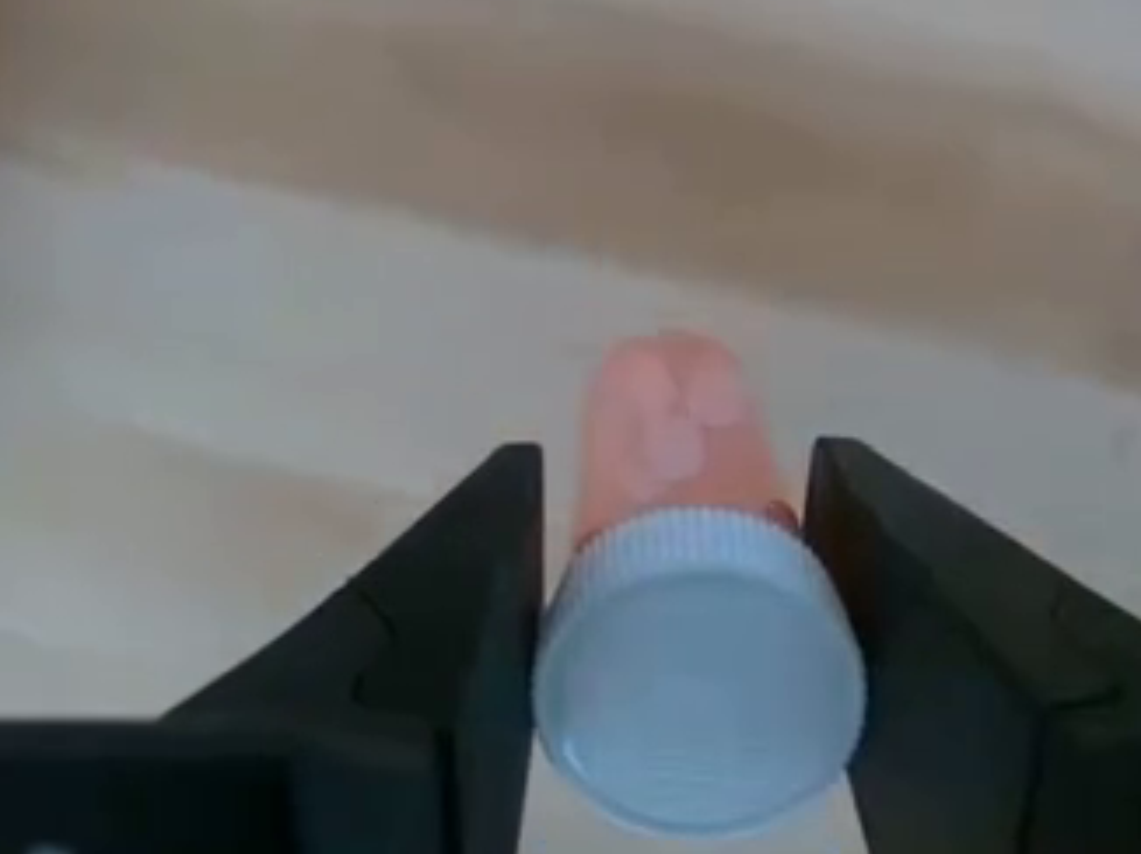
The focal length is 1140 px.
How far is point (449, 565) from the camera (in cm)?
7.8
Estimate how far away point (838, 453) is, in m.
0.102
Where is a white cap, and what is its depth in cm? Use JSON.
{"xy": [698, 684], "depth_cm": 8.6}
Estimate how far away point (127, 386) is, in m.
0.180
